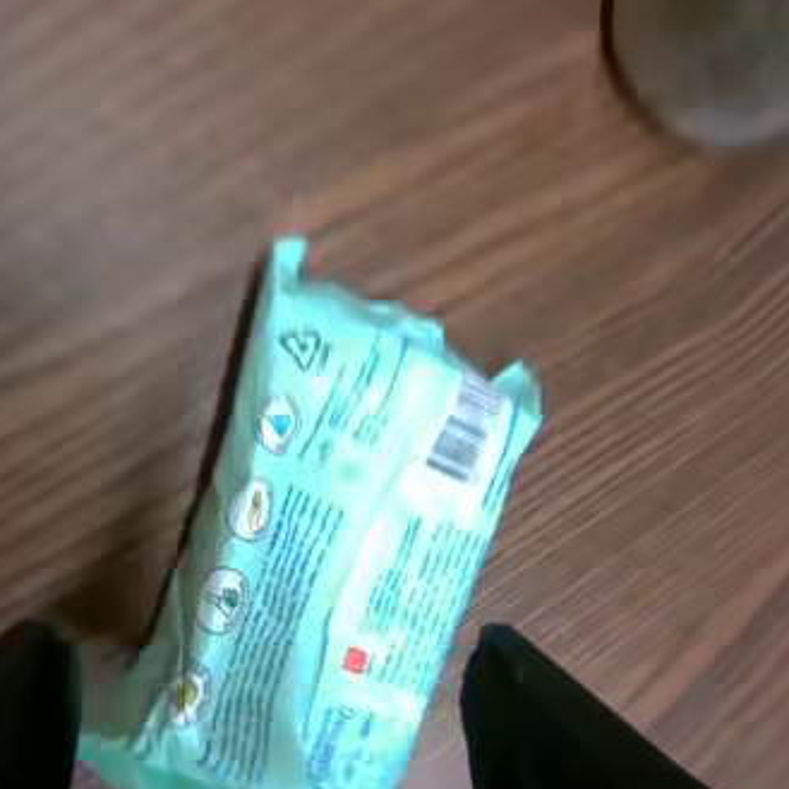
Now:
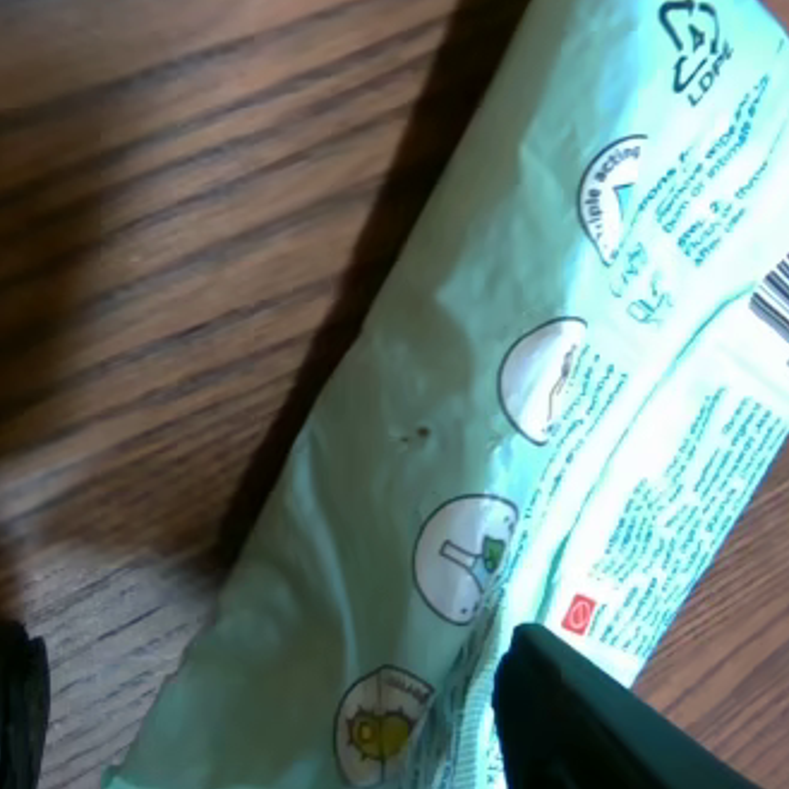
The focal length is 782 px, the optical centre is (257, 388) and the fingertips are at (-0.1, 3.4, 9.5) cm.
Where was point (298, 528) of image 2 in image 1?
[173, 613]
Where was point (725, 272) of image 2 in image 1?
[392, 449]
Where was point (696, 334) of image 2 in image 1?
[388, 486]
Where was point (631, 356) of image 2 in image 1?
[344, 499]
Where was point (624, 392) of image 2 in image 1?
[345, 522]
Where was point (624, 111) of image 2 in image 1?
[270, 385]
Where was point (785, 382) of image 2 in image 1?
[467, 507]
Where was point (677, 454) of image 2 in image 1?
[397, 556]
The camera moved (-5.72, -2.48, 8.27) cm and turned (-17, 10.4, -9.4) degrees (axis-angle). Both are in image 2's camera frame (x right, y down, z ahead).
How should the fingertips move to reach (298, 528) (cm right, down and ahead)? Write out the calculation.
Match in image 1: (173, 613)
Lens distortion: small
Corrected for the turn = (173, 613) rotated by (17, -10.4, 9.4) degrees = (13, 351)
Parallax in x = 13 − 298 = -285 px
Pixels from centre = 13 − 257 = -244 px
Depth = (focal length × move right − pixels from centre × move ahead) / parallax = (782 × (-5.72) − (-244) × 8.27) / (-285) = (-4473.04 − (-2017.88)) / (-285) = -2455.16 / (-285) = 8.6 cm
Right of the camera = (x − centre x) × depth / focal length = (298 − 257) × 8.6 / 782 = 0.5 cm
Down from the camera = (y − centre y) × depth / focal length = (528 − 388) × 8.6 / 782 = 1.5 cm
Offset = (right, down, depth) − fingertips = (0.5, 1.5, 8.6) − (-0.1, 3.4, 9.5) = (0.6, -1.9, -0.9) cm
Between the fingers? no
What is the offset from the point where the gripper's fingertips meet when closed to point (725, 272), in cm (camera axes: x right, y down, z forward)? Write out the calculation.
Match in image 1: (392, 449)
Lens distortion: small
Corrected for the turn = (392, 449) rotated by (17, -10.4, 9.4) degrees = (257, 225)
Parallax in x = 257 − 725 = -468 px
Pixels from centre = 257 − 257 = 0 px
Depth = (focal length × move right − pixels from centre × move ahead) / parallax = (782 × (-5.72) − 0 × 8.27) / (-468) = (-4473.04 − 0) / (-468) = -4473.04 / (-468) = 9.6 cm
Right of the camera = (x − centre x) × depth / focal length = (725 − 257) × 9.6 / 782 = 5.7 cm
Down from the camera = (y − centre y) × depth / focal length = (272 − 388) × 9.6 / 782 = -1.4 cm
Offset = (right, down, depth) − fingertips = (5.7, -1.4, 9.6) − (-0.1, 3.4, 9.5) = (5.8, -4.8, 0.1) cm
Between the fingers? no
